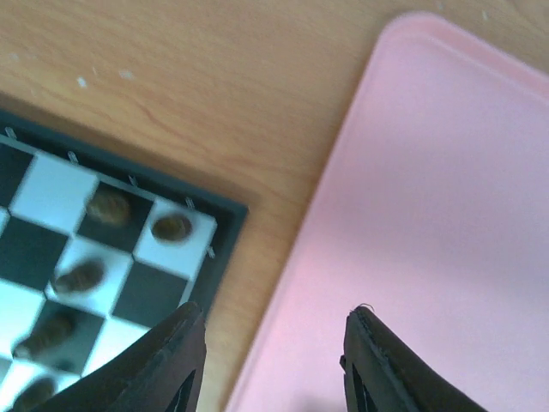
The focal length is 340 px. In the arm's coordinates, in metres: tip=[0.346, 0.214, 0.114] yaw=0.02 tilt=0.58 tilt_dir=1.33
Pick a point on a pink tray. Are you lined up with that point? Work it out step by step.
Pink tray: at (425, 227)
Where the gripper would land: (251, 282)
Offset right in the picture ≈ 0.111 m
Offset up in the picture ≈ 0.033 m
Picture right, in the arm's axes = (cos(yaw), sin(yaw)) = (cos(0.02), sin(0.02)) = (1.000, 0.020)
Picture up, in the arm's axes = (-sin(yaw), cos(yaw)) = (-0.020, 1.000)
Move = offset right × picture right + offset up × picture up = 0.111 × (1.000, 0.020) + 0.033 × (-0.020, 1.000) = (0.110, 0.035) m
Target = tip + move = (0.346, 0.214) + (0.110, 0.035) = (0.456, 0.249) m
Length of the move = √(0.110² + 0.035²) = 0.115 m
Lined up (within 0.02 m)? 0.115 ≥ 0.02, so no
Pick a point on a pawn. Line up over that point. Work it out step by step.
Pawn: at (172, 227)
Where the gripper would land: (251, 282)
Offset right in the picture ≈ -0.038 m
Offset up in the picture ≈ 0.029 m
Picture right, in the arm's axes = (cos(yaw), sin(yaw)) = (cos(0.02), sin(0.02)) = (1.000, 0.020)
Picture up, in the arm's axes = (-sin(yaw), cos(yaw)) = (-0.020, 1.000)
Move = offset right × picture right + offset up × picture up = -0.038 × (1.000, 0.020) + 0.029 × (-0.020, 1.000) = (-0.039, 0.028) m
Target = tip + move = (0.346, 0.214) + (-0.039, 0.028) = (0.307, 0.242) m
Length of the move = √((-0.039)² + 0.028²) = 0.048 m
Lined up before moving (within 0.02 m)? 0.048 ≥ 0.02, so no
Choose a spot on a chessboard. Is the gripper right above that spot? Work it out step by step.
Chessboard: at (54, 175)
Where the gripper would land: (251, 282)
Offset right in the picture ≈ -0.102 m
Offset up in the picture ≈ 0.056 m
Picture right, in the arm's axes = (cos(yaw), sin(yaw)) = (cos(0.02), sin(0.02)) = (1.000, 0.020)
Picture up, in the arm's axes = (-sin(yaw), cos(yaw)) = (-0.020, 1.000)
Move = offset right × picture right + offset up × picture up = -0.102 × (1.000, 0.020) + 0.056 × (-0.020, 1.000) = (-0.103, 0.054) m
Target = tip + move = (0.346, 0.214) + (-0.103, 0.054) = (0.243, 0.268) m
Length of the move = √((-0.103)² + 0.054²) = 0.116 m
Lined up (within 0.02 m)? 0.116 ≥ 0.02, so no
